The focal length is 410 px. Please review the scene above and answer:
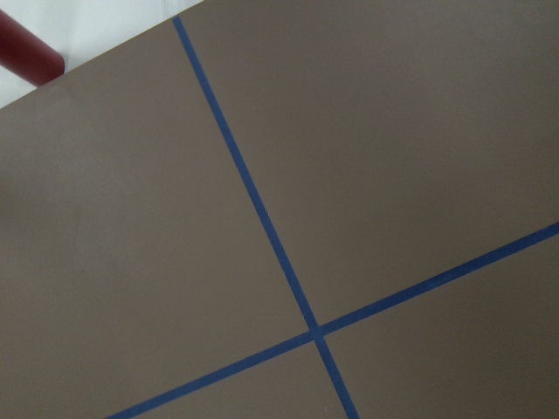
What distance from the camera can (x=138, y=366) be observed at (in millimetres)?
414

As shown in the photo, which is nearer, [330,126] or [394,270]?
[394,270]

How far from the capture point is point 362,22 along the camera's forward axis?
43.7 centimetres

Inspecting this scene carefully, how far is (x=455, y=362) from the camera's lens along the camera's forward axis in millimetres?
369

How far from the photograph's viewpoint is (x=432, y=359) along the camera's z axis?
14.66 inches

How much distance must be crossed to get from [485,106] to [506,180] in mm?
77

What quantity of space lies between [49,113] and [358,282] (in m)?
0.406

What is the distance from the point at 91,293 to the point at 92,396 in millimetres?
105

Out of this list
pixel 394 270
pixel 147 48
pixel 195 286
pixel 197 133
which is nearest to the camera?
pixel 394 270

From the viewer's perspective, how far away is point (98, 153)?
0.462 metres

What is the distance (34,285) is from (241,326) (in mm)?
239

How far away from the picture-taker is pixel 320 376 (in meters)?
0.385

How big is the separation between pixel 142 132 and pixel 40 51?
0.166 metres

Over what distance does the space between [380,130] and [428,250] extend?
0.129 meters

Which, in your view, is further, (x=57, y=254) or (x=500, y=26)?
(x=57, y=254)

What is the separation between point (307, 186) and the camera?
0.417 meters

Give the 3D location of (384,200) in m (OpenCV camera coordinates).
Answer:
(0.104, -0.011, 0.402)

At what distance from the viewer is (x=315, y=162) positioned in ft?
1.376

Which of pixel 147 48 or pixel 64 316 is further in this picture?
pixel 147 48

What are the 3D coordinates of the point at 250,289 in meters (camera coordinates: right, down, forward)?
(-0.030, 0.078, 0.409)

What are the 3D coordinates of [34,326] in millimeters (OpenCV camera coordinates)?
(-267, 125, 440)

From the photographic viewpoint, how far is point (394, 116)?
1.359 feet

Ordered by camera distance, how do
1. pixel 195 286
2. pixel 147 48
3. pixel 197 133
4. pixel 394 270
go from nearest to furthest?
1. pixel 394 270
2. pixel 195 286
3. pixel 197 133
4. pixel 147 48
